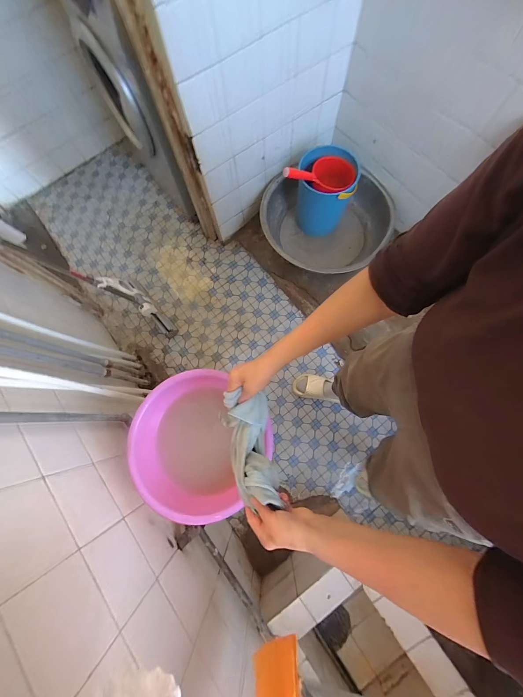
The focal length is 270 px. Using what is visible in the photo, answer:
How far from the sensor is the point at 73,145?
60.54 inches

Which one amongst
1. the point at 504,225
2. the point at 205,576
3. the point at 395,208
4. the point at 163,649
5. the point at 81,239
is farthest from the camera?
the point at 81,239

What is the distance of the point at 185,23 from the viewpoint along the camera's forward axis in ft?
2.50

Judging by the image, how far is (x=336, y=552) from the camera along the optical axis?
0.35 meters

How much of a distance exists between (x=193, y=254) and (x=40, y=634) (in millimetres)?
1480

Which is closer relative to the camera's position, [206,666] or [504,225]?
[504,225]

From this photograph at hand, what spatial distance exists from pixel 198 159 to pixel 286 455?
1299mm

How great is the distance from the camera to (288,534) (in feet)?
1.26

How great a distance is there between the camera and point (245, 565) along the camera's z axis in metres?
1.03

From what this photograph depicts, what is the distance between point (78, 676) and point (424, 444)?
23.94 inches

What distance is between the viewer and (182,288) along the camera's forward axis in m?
1.47

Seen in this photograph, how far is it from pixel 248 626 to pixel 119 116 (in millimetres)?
2078

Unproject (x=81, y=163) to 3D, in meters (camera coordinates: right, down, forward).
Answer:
(-1.111, -1.140, 1.633)

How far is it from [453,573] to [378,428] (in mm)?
1011

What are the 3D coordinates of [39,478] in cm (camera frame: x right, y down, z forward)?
(-42.8, 25.1, 51.1)

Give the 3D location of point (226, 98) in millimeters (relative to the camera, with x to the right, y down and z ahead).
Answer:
(-117, -850, 901)

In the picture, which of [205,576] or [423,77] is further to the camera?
[423,77]

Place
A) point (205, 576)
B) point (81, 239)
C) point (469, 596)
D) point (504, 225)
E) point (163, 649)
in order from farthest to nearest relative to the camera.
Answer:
point (81, 239) > point (205, 576) > point (163, 649) > point (469, 596) > point (504, 225)

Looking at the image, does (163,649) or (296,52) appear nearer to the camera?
(163,649)

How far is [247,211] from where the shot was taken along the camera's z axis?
1.43m

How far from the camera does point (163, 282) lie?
1475mm

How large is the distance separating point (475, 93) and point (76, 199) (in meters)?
1.99

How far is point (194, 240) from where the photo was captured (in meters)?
1.53
